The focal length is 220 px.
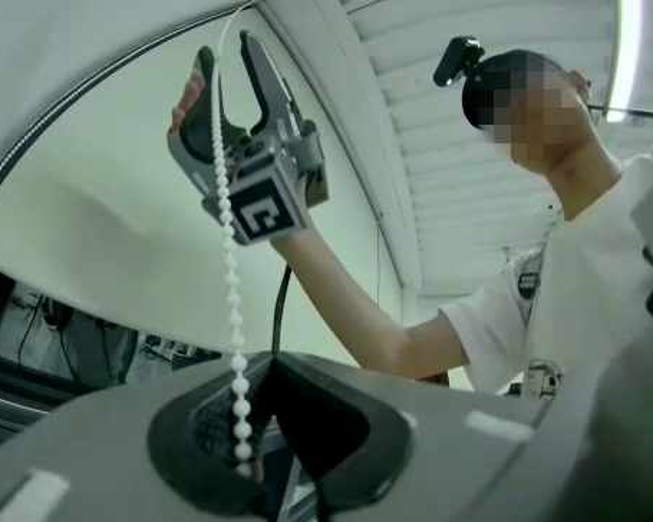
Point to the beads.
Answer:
[236, 316]

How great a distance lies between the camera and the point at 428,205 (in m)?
2.08

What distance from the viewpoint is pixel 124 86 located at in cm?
16.9

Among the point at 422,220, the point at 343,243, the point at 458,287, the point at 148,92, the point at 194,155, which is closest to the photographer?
the point at 194,155

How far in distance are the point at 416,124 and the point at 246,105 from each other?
4.411 feet

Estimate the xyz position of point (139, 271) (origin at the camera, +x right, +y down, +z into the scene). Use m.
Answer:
(-0.231, 0.017, 0.209)

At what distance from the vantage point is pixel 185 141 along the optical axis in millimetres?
125

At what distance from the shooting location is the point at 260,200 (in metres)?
0.15

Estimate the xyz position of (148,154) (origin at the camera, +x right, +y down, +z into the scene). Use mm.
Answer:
(-245, -154, 219)

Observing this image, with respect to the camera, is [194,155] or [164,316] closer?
[194,155]

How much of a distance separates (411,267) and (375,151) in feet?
5.97

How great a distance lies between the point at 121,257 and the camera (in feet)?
0.61

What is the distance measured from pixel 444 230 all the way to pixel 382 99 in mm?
1687

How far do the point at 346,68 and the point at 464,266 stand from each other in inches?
119.73

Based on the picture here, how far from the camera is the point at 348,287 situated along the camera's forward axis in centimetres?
26.9

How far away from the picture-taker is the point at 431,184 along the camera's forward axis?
1.83m

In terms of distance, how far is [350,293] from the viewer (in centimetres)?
27.1

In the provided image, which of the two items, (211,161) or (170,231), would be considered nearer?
(211,161)
